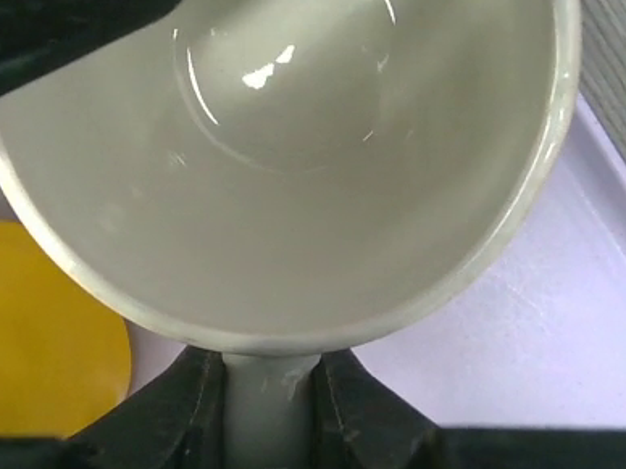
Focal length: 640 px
How far away from the viewer does the spot at (446, 329) sit?

About 18.3 centimeters

The spot at (304, 20) closer than the spot at (97, 236)?

No

Let me know the depth of the spot at (142, 252).

About 11.1 centimeters

Camera-to-spot at (329, 157) range?

About 15.7 centimeters

The spot at (92, 228) and the spot at (405, 129): which is further from the camera?

The spot at (405, 129)

Measure the straight-line distance from the spot at (329, 157) to the spot at (446, 329).

About 6.3 centimeters

